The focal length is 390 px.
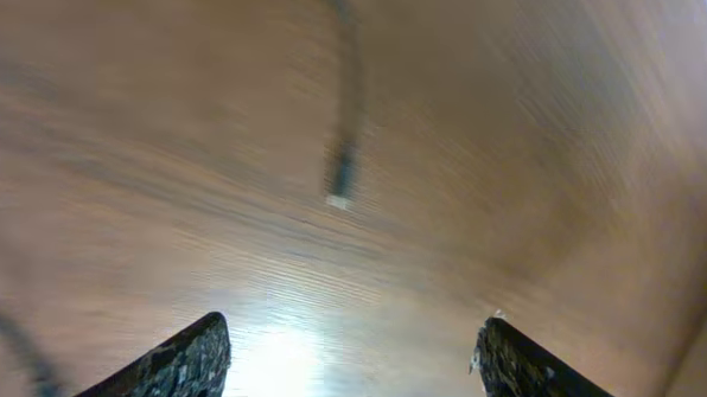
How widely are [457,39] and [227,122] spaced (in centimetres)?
16.5

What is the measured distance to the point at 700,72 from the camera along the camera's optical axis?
0.467 metres

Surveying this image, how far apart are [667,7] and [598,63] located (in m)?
0.121

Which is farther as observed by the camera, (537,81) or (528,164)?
(528,164)

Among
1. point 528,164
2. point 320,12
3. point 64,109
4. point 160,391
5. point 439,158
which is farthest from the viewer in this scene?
point 528,164

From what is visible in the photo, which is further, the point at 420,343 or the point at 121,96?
the point at 420,343

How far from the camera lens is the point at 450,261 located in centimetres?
32.3

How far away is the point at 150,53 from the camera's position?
0.176 m

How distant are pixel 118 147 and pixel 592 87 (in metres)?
0.390

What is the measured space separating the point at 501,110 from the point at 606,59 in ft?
0.488

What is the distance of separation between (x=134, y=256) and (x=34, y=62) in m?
0.095

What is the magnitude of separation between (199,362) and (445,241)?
25.9cm

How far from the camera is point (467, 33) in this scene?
0.265 meters

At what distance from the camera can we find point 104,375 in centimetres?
20.6

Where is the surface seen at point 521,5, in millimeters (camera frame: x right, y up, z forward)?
(126, 145, 283)

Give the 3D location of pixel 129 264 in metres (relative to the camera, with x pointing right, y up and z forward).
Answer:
(-0.113, -0.034, 0.197)

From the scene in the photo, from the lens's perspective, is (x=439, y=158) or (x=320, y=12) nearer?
(x=320, y=12)

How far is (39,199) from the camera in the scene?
17.0cm

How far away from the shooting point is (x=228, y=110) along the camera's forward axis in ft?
0.656

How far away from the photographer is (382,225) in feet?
0.900

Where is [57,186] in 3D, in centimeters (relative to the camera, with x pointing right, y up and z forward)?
(-13.1, 0.5, 17.2)

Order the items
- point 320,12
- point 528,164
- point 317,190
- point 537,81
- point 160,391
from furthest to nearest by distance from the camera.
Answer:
1. point 528,164
2. point 537,81
3. point 317,190
4. point 320,12
5. point 160,391

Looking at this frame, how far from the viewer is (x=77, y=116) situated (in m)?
0.169
